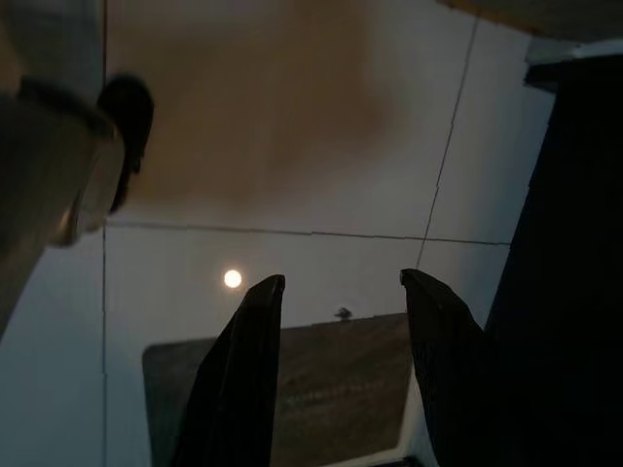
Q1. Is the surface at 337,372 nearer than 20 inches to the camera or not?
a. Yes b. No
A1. b. No

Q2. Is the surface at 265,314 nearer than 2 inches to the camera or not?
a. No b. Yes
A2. a. No

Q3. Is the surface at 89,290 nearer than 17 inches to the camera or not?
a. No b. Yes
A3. a. No

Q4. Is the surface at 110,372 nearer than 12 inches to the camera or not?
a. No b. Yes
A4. a. No

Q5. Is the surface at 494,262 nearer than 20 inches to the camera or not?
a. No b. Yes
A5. a. No

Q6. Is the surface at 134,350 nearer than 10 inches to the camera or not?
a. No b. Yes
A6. a. No

